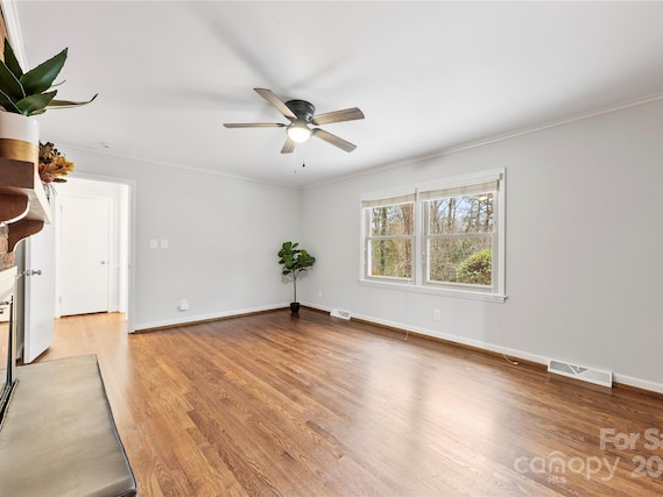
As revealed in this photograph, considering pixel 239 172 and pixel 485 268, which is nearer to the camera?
pixel 485 268

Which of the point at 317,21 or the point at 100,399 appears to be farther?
the point at 317,21

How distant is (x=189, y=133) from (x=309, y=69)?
5.99 ft

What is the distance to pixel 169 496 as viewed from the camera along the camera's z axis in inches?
60.3

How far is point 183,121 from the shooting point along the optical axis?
310 cm

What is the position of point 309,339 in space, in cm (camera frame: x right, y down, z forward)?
(-27, 115, 399)

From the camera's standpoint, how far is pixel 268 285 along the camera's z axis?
571cm

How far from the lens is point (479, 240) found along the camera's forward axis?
3592 millimetres

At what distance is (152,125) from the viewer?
3.21 m

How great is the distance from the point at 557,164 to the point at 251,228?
4.41 meters

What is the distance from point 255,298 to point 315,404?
11.2 feet

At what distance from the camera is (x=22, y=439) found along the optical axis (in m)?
1.14

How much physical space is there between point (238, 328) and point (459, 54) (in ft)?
13.5

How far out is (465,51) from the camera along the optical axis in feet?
6.27

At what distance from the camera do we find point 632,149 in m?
2.48

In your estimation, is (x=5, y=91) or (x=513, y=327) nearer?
(x=5, y=91)

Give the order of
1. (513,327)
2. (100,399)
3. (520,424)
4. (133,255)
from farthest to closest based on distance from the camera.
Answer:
(133,255)
(513,327)
(520,424)
(100,399)

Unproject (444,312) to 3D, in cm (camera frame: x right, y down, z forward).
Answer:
(141, 80, 382)

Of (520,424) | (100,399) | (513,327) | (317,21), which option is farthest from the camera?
(513,327)

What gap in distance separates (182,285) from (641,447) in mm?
5073

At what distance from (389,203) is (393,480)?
3531 millimetres

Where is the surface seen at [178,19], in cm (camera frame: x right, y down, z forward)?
(-83, -126, 176)

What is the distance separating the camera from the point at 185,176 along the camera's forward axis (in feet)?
15.6
